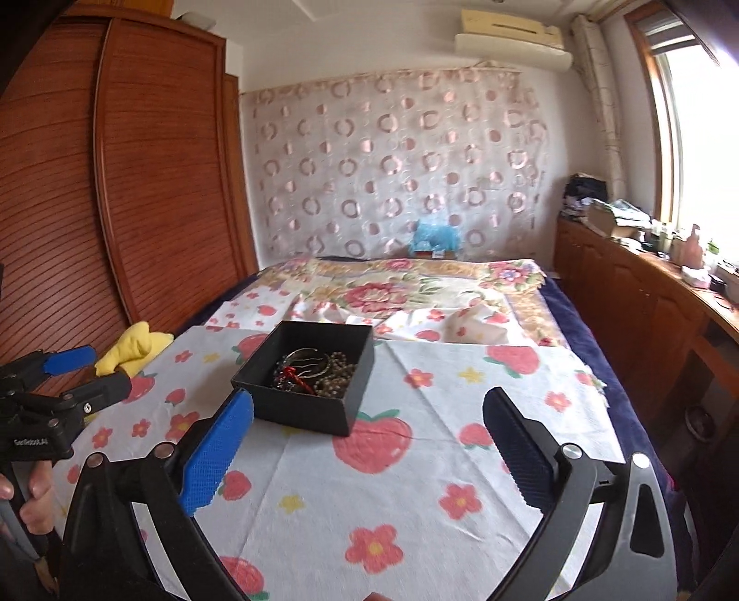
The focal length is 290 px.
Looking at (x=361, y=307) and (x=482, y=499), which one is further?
(x=361, y=307)

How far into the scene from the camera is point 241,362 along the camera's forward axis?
387 millimetres

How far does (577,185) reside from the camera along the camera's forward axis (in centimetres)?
143.5

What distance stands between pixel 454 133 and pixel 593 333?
1.61 meters

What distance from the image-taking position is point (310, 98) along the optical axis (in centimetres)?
169.0

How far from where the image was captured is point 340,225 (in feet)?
7.02

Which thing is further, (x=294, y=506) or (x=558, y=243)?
(x=558, y=243)

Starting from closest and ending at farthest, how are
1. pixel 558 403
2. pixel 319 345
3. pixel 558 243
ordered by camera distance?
1. pixel 558 403
2. pixel 319 345
3. pixel 558 243

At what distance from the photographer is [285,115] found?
5.814 ft

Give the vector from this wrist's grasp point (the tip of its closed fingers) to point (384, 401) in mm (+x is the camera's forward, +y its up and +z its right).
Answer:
(179, -64, 17)

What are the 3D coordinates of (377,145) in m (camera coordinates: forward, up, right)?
(1.806, 1.194, 0.068)

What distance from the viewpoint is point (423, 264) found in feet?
4.66

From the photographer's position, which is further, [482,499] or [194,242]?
[194,242]

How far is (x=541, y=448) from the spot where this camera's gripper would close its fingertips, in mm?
81

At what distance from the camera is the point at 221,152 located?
1.09 metres

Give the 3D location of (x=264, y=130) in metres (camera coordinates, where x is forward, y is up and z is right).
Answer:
(1.849, 1.459, -0.837)

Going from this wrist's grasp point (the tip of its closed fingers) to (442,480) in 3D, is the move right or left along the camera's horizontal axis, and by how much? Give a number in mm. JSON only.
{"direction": "right", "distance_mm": 64}

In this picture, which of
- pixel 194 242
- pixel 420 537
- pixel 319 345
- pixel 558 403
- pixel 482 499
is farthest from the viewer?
pixel 194 242

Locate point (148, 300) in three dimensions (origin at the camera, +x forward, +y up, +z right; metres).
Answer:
(0.804, 0.040, -0.791)

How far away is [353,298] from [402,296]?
20.1 centimetres

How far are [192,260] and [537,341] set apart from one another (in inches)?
53.16

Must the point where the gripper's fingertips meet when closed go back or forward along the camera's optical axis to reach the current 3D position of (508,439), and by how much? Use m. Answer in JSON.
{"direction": "back", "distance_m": 0.047}

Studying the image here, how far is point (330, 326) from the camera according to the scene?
354 mm

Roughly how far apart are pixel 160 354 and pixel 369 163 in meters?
1.91

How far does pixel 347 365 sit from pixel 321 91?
7.210 ft

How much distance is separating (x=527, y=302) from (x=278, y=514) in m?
1.14

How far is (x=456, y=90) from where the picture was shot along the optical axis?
1.49 metres
